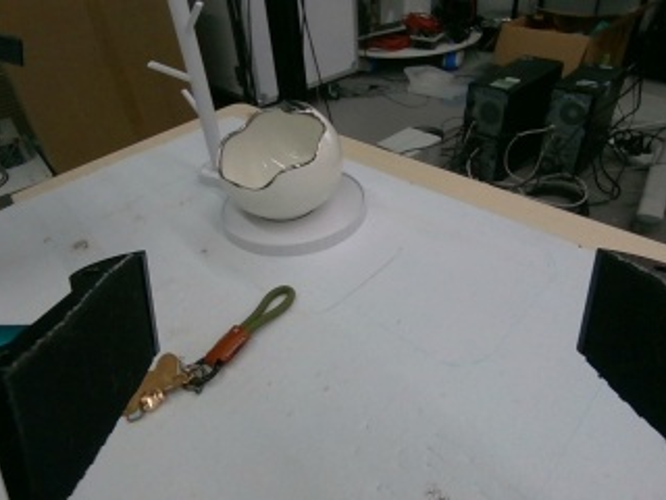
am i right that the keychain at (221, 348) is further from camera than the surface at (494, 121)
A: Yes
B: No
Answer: B
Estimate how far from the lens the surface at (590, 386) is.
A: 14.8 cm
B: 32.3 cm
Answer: B
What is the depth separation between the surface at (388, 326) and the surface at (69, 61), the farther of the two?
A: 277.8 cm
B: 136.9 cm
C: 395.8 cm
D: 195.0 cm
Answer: B
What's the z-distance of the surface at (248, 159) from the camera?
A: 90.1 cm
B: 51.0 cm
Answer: B
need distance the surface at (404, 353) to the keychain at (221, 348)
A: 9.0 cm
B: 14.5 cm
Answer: B
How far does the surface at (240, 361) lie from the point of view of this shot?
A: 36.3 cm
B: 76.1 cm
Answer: A
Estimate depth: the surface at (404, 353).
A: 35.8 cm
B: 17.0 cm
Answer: A
